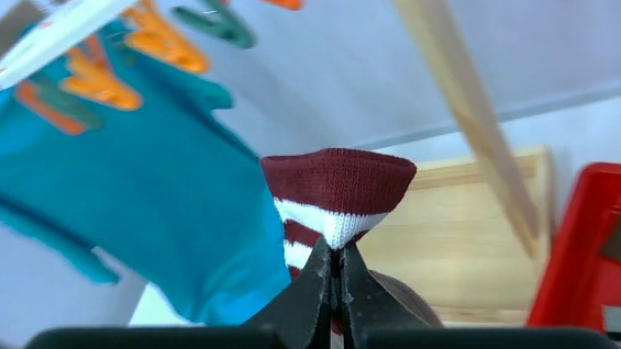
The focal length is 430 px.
Do you know how wide the cuff at (339,182) is (cm)?
Answer: 1.9 centimetres
What is the real-world size of the cuff at (339,182) at its longest?
Options: 5.1 centimetres | 3.2 centimetres
Answer: 5.1 centimetres
